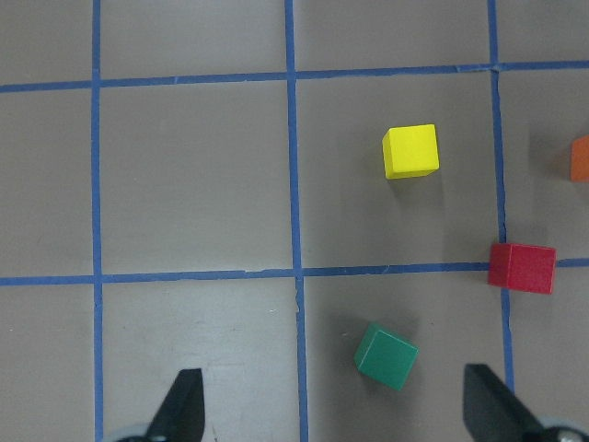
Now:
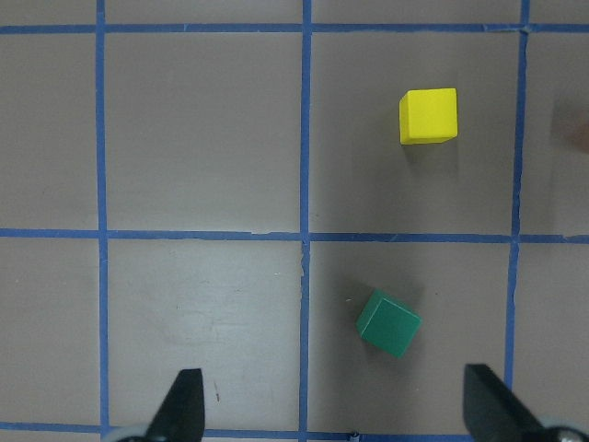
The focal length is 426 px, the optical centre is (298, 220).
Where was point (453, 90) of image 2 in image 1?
[432, 126]
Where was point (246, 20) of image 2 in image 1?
[234, 70]
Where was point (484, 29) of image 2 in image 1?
[457, 70]
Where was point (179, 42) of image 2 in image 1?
[171, 93]
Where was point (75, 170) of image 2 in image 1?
[71, 217]
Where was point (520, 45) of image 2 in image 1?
[492, 83]
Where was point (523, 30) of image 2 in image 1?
[493, 69]
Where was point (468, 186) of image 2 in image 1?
[454, 216]
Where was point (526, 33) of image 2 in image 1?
[497, 72]
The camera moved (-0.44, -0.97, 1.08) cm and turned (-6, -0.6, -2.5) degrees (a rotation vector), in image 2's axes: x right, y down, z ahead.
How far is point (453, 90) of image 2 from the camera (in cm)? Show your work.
In image 1: (432, 126)
Lens distortion: small
Without the rotation = (432, 126) rotated by (6, 0.6, 2.5) degrees = (446, 84)
Parallax in x = 446 - 453 = -7 px, too small to triangulate
Depth by eye: about 43.8 cm
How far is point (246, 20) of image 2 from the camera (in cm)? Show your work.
In image 1: (234, 70)
Lens distortion: small
Without the rotation = (234, 70) rotated by (6, 0.6, 2.5) degrees = (244, 15)
Parallax in y = 15 - 20 = -5 px, too small to triangulate
Depth by eye: about 48.7 cm
